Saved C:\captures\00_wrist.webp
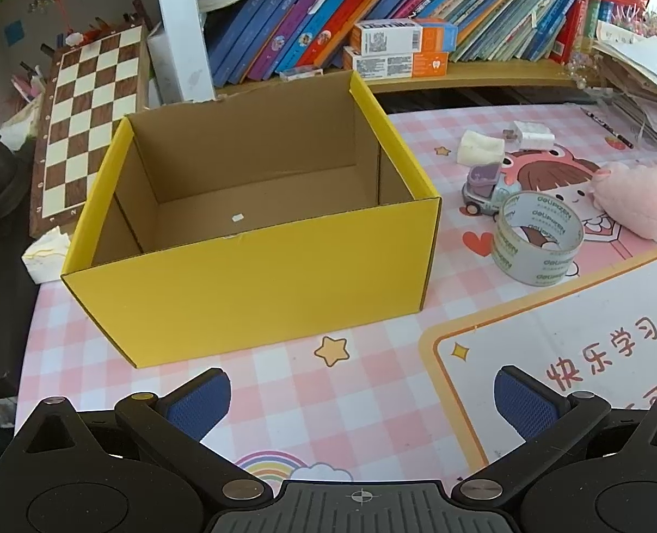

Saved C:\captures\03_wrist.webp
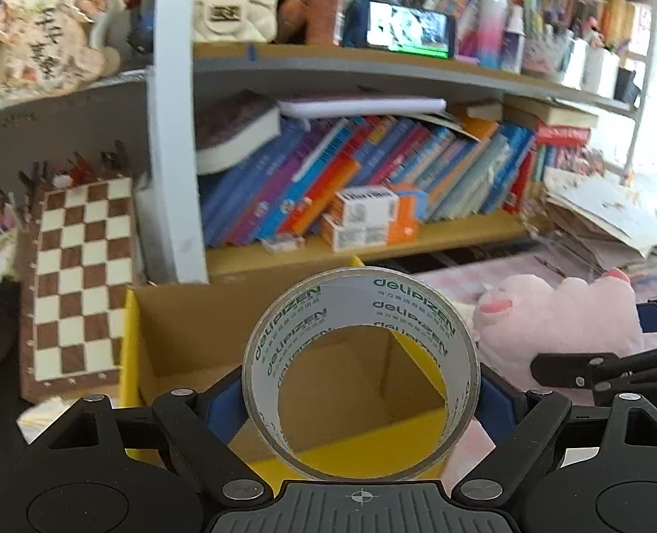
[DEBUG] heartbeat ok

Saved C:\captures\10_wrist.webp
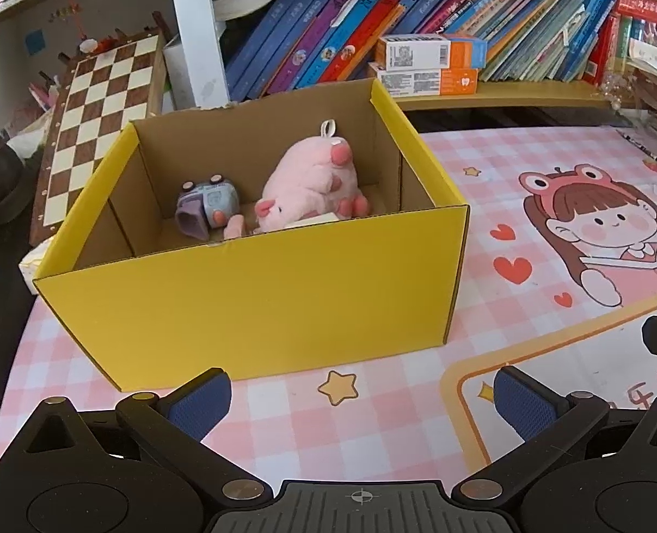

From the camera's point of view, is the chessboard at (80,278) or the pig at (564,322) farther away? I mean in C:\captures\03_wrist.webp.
the chessboard
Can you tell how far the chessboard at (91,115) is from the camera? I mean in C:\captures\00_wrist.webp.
around 15.8in
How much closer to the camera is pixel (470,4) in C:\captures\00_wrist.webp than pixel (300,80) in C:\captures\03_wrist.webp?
6.8in
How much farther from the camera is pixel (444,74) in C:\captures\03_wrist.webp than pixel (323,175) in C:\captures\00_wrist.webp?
7.0in
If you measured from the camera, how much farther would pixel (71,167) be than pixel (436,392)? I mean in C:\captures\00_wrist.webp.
around 4.4in
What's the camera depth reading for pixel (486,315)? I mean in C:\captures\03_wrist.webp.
around 8.7in
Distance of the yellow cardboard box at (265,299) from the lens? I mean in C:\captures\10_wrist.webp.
around 8.5in
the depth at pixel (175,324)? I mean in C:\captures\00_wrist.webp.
around 10.6in
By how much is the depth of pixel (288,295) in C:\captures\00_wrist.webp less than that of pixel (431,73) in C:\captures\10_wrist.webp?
8.5in
